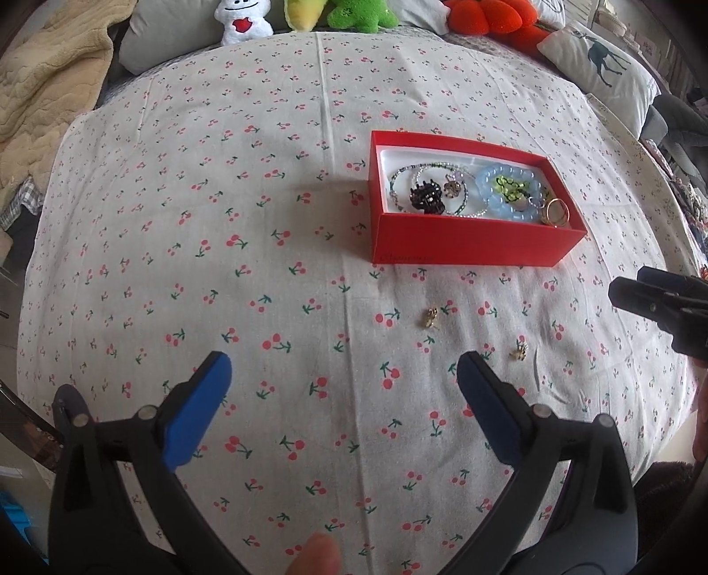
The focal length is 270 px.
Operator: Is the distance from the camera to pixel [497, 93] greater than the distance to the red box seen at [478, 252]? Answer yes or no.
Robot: yes
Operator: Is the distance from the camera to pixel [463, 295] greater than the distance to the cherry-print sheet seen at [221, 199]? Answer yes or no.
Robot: no
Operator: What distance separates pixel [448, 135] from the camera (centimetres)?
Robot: 25.4
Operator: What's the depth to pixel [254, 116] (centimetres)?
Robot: 26.5
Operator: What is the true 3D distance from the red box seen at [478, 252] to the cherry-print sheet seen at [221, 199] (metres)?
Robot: 0.215
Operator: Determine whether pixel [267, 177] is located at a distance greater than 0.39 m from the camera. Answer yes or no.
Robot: no
